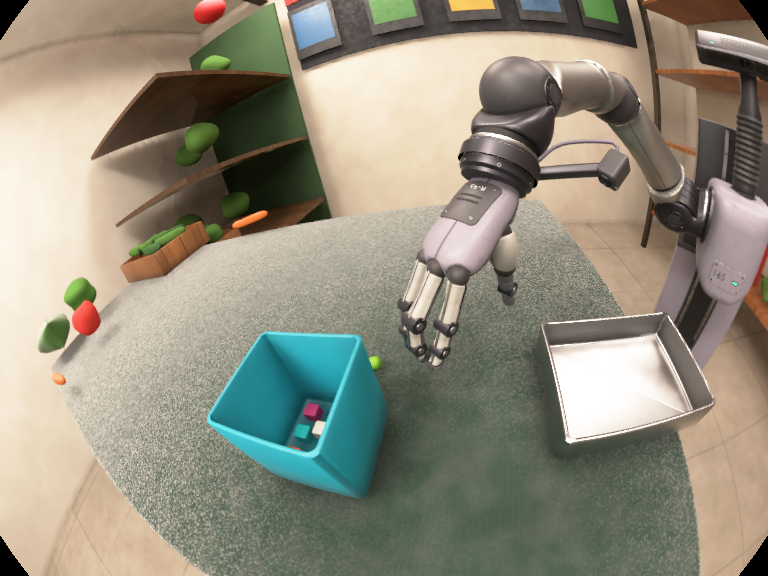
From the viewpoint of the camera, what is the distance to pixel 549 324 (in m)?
0.330

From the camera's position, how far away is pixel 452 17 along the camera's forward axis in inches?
55.08

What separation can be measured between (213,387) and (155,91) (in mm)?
1580

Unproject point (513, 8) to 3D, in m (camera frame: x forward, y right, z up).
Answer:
(1.229, 1.064, 2.295)

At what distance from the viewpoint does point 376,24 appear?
5.074 ft

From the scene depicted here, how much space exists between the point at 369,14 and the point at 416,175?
1.602 meters

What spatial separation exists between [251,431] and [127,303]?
130.5 centimetres

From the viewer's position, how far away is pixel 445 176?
2.352m

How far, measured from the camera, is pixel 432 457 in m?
0.270

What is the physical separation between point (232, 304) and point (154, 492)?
1.676 feet

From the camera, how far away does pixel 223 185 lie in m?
2.554

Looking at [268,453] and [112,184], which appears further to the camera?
[112,184]

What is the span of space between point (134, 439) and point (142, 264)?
118.0 centimetres

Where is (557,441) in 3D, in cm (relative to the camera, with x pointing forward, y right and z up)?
(22.0, 18.5, -16.3)

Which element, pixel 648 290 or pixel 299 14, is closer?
pixel 648 290

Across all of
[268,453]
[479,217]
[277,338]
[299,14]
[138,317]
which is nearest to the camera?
[479,217]

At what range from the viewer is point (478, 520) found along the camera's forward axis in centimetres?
19.5

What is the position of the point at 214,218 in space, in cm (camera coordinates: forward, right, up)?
(246.6, -178.9, 73.4)

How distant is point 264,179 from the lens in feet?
7.954

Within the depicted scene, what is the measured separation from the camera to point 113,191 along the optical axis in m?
1.324

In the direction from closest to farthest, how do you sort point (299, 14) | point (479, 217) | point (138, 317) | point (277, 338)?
1. point (479, 217)
2. point (277, 338)
3. point (138, 317)
4. point (299, 14)

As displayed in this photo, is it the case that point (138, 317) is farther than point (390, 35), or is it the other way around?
point (390, 35)

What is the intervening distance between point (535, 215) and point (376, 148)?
78.47 inches
